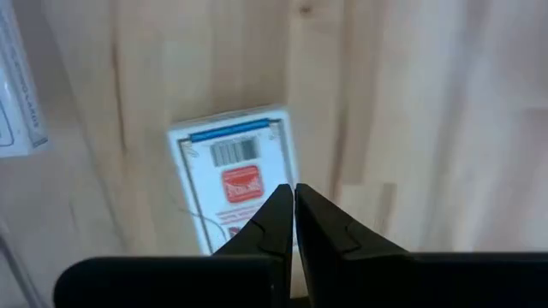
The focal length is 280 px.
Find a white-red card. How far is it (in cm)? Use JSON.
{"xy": [256, 190], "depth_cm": 18.3}
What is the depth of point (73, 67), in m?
0.154
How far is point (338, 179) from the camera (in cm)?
21.6
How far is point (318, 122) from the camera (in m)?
0.197
